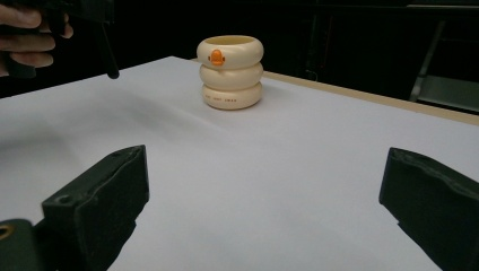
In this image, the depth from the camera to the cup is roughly 34.1 centimeters.
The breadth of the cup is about 9.8 centimeters.
